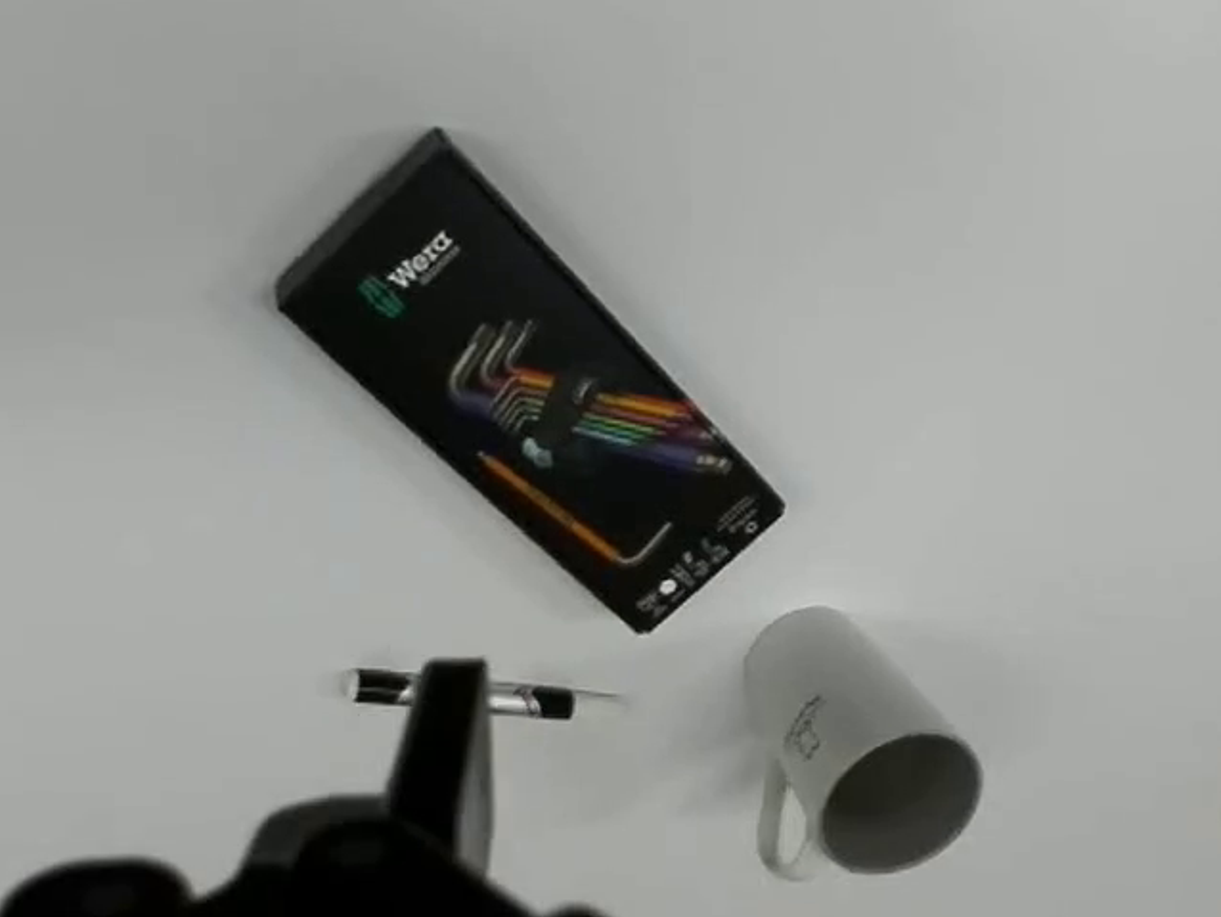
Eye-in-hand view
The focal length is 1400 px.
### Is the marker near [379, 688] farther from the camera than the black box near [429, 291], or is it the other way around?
The marker

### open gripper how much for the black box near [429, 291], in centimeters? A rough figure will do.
Around 10 centimeters

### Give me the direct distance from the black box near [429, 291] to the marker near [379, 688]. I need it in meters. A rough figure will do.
Around 0.21 meters

